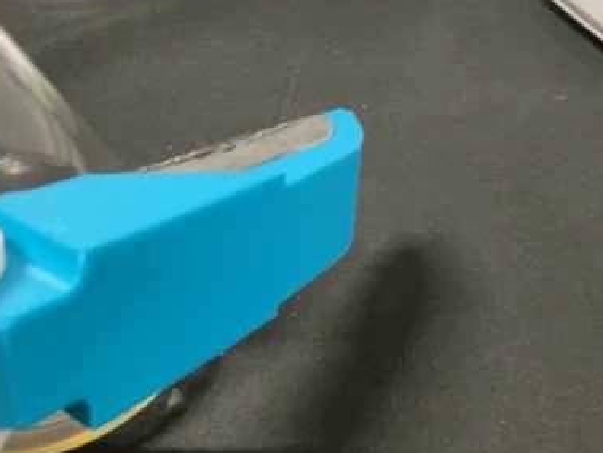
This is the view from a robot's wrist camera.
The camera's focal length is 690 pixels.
the spot at (476, 47) distance from viewpoint:
292mm.
3D dist the spot at (476, 47) to the spot at (270, 377):
180mm.
the spot at (110, 19) distance from lens:
334mm.
the spot at (302, 449) distance to camera:
167mm.
depth at the spot at (321, 346):
188mm.
extra camera distance the spot at (279, 77) compared to the spot at (270, 377):
104mm.
